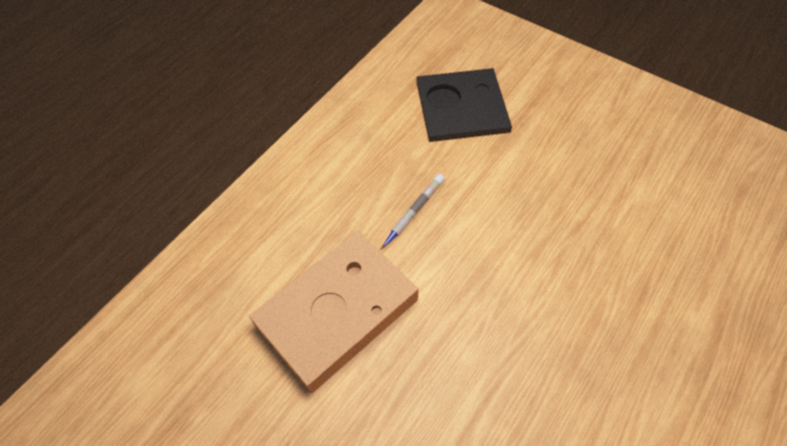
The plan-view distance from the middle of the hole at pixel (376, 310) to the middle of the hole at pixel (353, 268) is 5.1 cm.
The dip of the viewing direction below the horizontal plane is 59°.
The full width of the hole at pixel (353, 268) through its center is 1.5 cm.
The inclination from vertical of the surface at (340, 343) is 90°.
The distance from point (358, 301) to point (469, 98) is 30.8 cm.
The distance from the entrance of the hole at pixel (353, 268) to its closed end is 1.3 cm.
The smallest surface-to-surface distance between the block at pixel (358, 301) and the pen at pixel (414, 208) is 1.0 cm.
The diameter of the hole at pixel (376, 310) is 1.0 cm.
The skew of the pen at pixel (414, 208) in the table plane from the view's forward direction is 38°.
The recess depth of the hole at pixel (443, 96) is 0.9 cm.
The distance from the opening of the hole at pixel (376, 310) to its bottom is 0.7 cm.
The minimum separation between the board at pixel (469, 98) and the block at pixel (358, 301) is 16.0 cm.
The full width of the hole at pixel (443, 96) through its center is 4.4 cm.
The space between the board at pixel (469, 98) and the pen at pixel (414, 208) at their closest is 5.3 cm.
